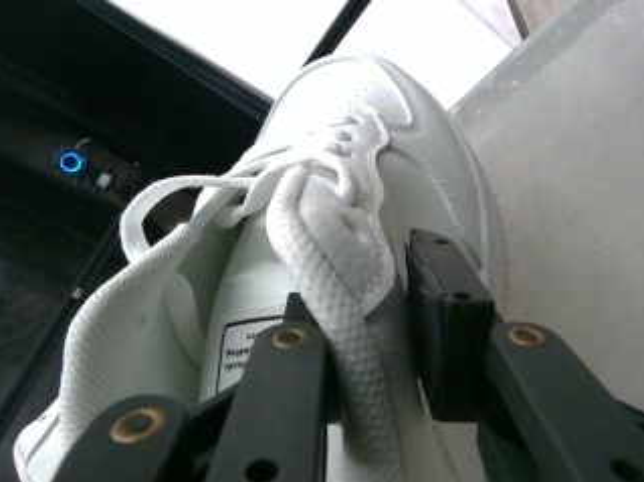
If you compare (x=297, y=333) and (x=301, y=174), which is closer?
(x=297, y=333)

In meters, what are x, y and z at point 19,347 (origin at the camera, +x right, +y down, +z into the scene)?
(-0.740, 0.262, 1.097)

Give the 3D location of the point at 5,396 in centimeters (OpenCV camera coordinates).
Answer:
(-72.8, 35.8, 103.2)

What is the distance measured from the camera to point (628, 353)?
0.412ft

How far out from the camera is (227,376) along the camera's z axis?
117 mm

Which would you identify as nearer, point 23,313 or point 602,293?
point 602,293

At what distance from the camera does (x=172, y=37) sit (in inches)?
48.52

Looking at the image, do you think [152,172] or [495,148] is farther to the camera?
[152,172]

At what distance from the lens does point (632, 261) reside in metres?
0.136

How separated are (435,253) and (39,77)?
1.630 metres

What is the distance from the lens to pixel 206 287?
13.8 cm

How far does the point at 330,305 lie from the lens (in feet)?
0.269

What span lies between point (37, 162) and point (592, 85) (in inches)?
58.99

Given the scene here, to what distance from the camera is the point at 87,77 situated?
1352 mm

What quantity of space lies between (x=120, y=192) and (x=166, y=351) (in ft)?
4.724

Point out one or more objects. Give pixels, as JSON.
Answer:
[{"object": "printed tongue label", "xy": [245, 353]}]

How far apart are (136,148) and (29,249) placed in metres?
0.434

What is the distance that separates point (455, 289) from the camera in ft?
0.255
